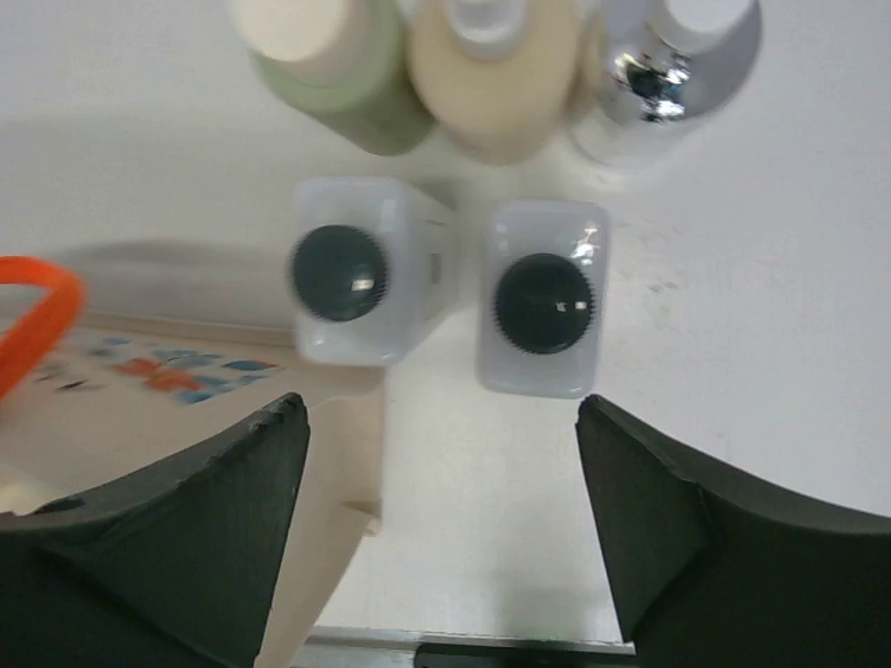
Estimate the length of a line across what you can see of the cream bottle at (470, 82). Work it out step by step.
Real size ≈ 7.1 cm
Opposite edges: (414, 82), (572, 82)
Size in pixels = 572 - 414 = 158 px
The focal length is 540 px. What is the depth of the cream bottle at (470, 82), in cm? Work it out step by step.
Depth = focal length * real size / size in pixels = 540 * 7.1 / 158 = 24.3 cm
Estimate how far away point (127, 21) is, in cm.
36.9
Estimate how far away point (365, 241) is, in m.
0.19
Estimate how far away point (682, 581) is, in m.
0.08
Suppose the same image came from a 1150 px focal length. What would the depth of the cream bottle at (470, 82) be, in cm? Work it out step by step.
Depth = focal length * real size / size in pixels = 1150 * 7.1 / 158 = 51.7 cm
